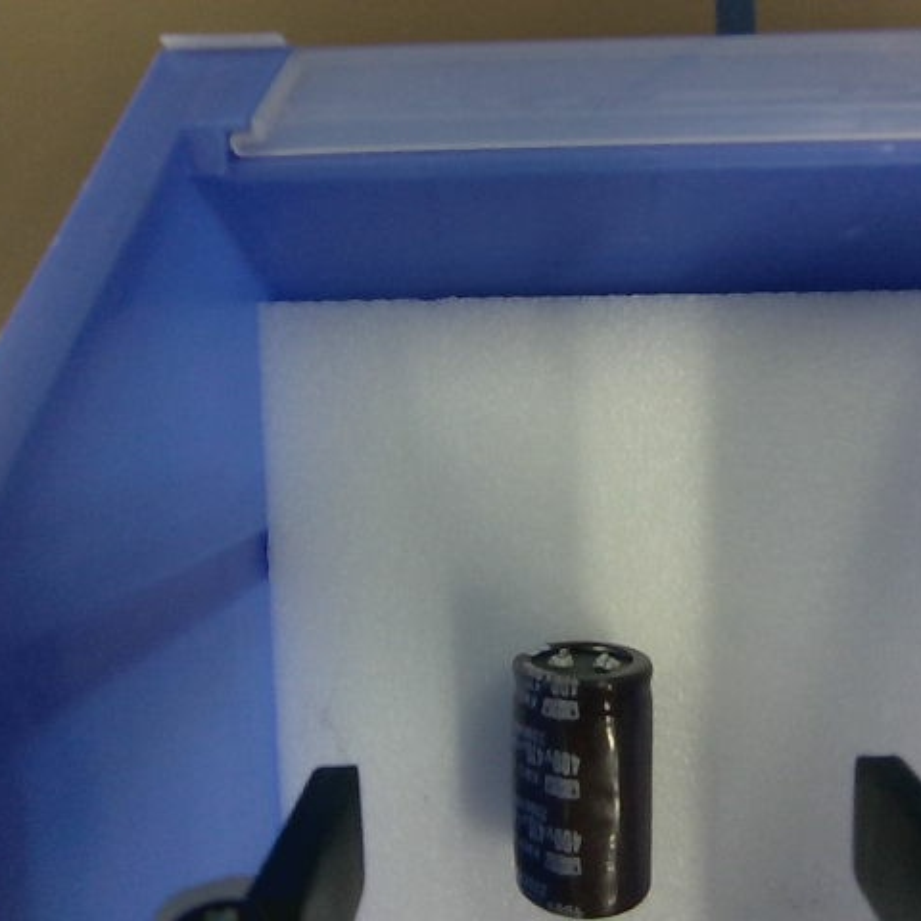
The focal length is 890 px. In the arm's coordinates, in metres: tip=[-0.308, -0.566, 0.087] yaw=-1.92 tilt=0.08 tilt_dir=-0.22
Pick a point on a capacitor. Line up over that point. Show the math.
Capacitor: pixel (580, 691)
Going straight down, the gripper lands at: (593, 725)
Error right in the image ≈ -0.003 m
Error up in the image ≈ 0.008 m
Image right, in the arm's axes = (cos(yaw), sin(yaw)) = (cos(-1.92), sin(-1.92)) = (-0.342, -0.940)
Image up, in the arm's axes = (-sin(yaw), cos(yaw)) = (0.940, -0.342)
Move = error right × image right + error up × image up = -0.003 × (-0.342, -0.940) + 0.008 × (0.940, -0.342) = (0.009, 0.000) m
Target = tip + move = (-0.308, -0.566) + (0.009, 0.000) = (-0.299, -0.566) m
Length of the move = √(0.009² + 0.000²) = 0.009 m
Lined up to begin with (within 0.02 m)? 0.009 < 0.02, so yes
